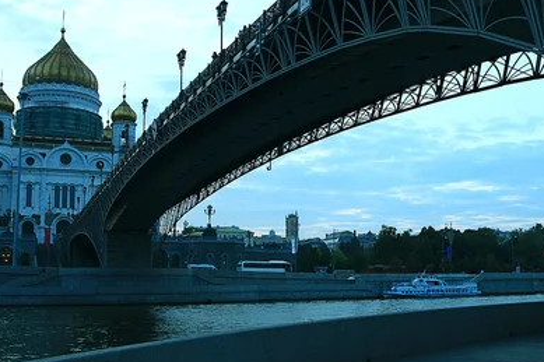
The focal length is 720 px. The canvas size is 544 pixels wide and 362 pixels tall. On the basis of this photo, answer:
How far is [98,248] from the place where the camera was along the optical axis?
62325 millimetres

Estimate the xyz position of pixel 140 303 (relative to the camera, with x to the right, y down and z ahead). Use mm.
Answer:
(-9354, 8773, 51099)

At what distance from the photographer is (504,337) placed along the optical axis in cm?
1284

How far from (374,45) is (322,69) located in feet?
12.4

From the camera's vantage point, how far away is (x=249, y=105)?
33262 mm

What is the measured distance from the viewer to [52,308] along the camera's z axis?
4521 centimetres

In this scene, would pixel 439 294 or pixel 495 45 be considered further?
pixel 439 294

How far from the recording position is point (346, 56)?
84.3 feet

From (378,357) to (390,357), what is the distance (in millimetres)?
334

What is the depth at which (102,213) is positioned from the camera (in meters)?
58.2

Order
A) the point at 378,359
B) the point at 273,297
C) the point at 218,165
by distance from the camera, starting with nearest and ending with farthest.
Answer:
the point at 378,359
the point at 218,165
the point at 273,297

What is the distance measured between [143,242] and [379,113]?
32.9 m

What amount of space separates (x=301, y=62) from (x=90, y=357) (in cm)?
2151

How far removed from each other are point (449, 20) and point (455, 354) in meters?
14.2

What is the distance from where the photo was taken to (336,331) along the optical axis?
891 cm

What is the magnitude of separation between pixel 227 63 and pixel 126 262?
99.5 feet

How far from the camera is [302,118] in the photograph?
34989 mm

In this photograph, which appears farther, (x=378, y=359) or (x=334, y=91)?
(x=334, y=91)

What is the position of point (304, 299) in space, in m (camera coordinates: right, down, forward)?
(2.66, 9.80, 58.65)

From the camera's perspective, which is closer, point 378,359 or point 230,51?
point 378,359

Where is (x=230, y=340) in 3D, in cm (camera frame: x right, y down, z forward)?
(-41, 155, 690)

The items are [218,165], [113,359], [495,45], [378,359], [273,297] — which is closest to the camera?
[113,359]

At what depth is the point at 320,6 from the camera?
1021 inches
